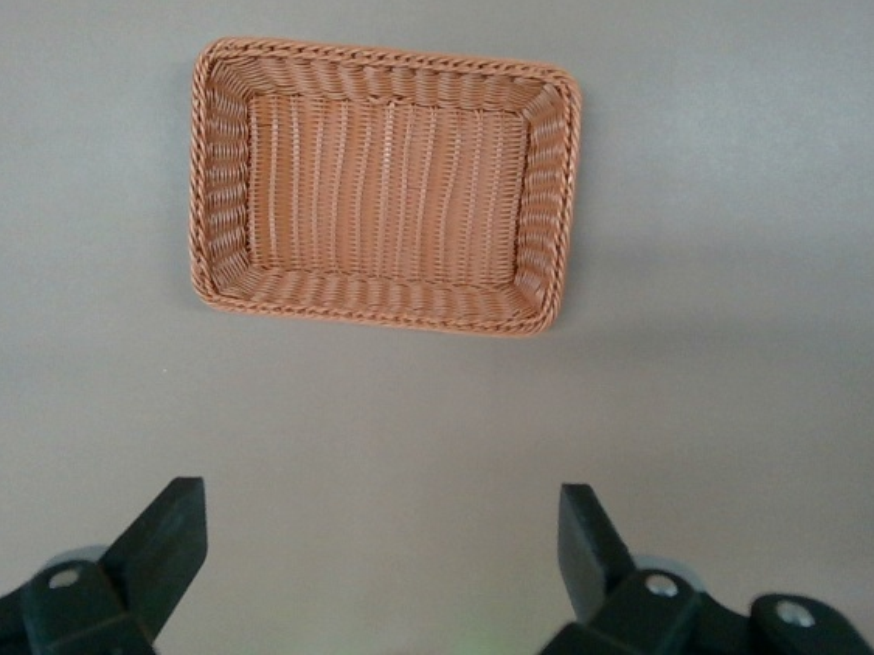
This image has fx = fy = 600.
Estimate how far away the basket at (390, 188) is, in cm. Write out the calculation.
Real size ≈ 34.4 cm
Edge pixels: (191, 169), (572, 204)
Size in the image = √((572 − 191)² + (204 − 169)²) = 383 px
Depth = focal length × real size / size in the image = 600 × 34.4 / 383 = 53.9 cm
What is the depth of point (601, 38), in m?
0.575
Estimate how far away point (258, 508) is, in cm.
65.7
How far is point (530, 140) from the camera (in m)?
0.586
